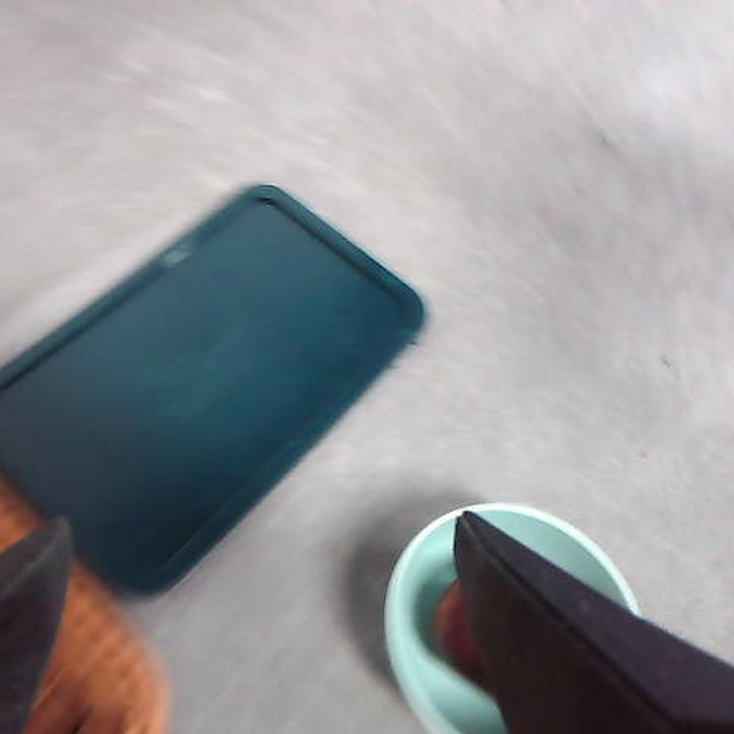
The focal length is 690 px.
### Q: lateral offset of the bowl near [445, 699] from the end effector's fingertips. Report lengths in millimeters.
About 90 mm to the right.

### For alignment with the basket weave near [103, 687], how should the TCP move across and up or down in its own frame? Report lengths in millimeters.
The gripper should go 72 mm to the left and 166 mm down.

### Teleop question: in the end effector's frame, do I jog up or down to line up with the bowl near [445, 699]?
In the gripper's own frame, pointing straight at the bowl near [445, 699] requires the gripper to move down.

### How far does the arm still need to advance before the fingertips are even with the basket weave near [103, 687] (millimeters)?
Roughly 131 mm ahead of the tips.

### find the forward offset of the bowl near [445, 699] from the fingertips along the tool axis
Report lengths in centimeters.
16.6 cm.

